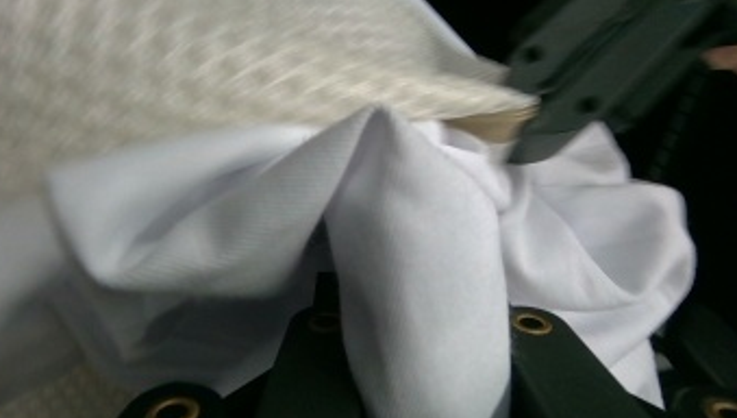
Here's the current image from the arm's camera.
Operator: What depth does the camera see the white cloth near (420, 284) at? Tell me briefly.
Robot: Looks like 62mm.
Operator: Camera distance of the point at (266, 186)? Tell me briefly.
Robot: The camera is 79mm from the point at (266, 186).
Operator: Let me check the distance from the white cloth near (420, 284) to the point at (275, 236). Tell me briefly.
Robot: About 29mm apart.
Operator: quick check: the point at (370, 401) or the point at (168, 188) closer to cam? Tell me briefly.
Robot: The point at (370, 401) is nearer the lens.
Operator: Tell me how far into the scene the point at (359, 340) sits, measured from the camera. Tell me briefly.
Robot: The camera is 65mm from the point at (359, 340).
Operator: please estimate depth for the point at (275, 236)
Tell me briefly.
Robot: Looks like 79mm.
